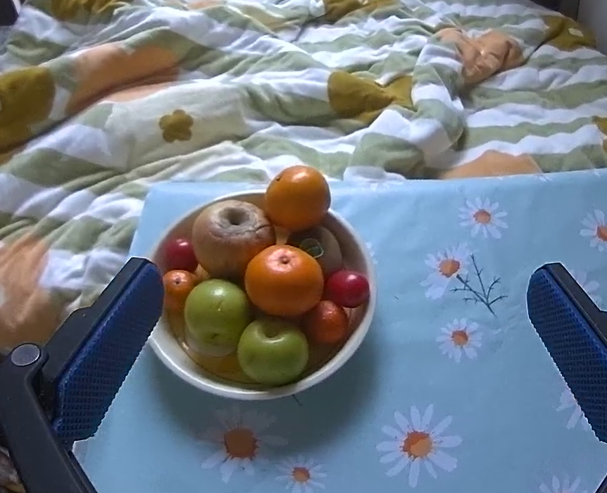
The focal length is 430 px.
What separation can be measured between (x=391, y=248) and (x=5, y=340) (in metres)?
0.64

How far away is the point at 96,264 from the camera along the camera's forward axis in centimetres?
60.5

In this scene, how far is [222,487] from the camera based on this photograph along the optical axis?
0.959ft

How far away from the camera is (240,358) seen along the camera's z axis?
1.038 feet

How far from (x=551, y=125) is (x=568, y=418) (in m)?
0.66

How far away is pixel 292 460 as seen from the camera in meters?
0.30

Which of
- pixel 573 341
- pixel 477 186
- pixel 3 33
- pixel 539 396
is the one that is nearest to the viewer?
pixel 573 341

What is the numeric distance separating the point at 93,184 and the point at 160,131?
0.16m

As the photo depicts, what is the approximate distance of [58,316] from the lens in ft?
1.99

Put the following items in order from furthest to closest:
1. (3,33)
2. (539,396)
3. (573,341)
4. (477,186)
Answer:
(3,33), (477,186), (539,396), (573,341)

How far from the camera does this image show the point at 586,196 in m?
0.43

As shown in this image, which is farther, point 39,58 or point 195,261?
point 39,58

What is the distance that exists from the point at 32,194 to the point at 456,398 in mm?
746

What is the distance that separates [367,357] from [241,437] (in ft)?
0.40

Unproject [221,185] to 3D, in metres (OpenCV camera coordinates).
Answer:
(-0.093, -0.066, 0.480)

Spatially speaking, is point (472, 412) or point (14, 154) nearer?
point (472, 412)

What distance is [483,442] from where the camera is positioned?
0.30 m

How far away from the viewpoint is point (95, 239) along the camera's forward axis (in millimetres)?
657

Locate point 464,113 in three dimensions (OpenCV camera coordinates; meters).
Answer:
(0.317, -0.255, 0.783)

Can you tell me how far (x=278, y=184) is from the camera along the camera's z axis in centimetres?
36.2

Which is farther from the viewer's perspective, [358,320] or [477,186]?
[477,186]

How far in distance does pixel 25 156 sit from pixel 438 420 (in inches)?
31.28

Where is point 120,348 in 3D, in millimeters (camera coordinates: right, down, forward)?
(-43, 26, 95)
